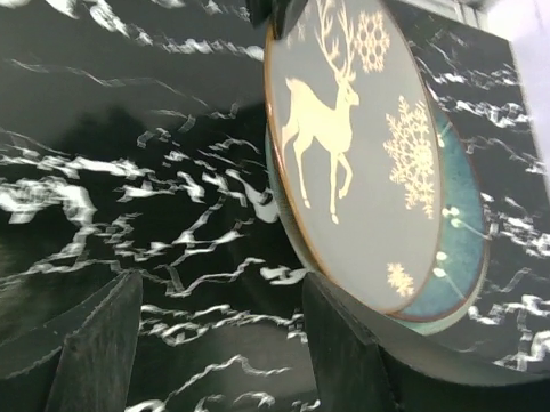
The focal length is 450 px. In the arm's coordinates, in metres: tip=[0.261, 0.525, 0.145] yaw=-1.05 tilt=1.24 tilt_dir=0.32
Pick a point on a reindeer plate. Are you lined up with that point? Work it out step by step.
Reindeer plate: at (353, 139)
Spot straight below the gripper: (113, 319)
Error right in the image ≈ 0.121 m
Error up in the image ≈ 0.109 m
Image right, in the arm's axes = (cos(yaw), sin(yaw)) = (cos(-1.05), sin(-1.05)) = (0.498, -0.867)
Image up, in the arm's axes = (-sin(yaw), cos(yaw)) = (0.867, 0.498)
Move = error right * image right + error up * image up = 0.121 * (0.498, -0.867) + 0.109 * (0.867, 0.498) = (0.155, -0.051) m
Target = tip + move = (0.261, 0.525) + (0.155, -0.051) = (0.416, 0.474) m
Distance to move = sqrt(0.155^2 + (-0.051)^2) = 0.163 m
Lined up (within 0.02 m)? 0.163 >= 0.02, so no
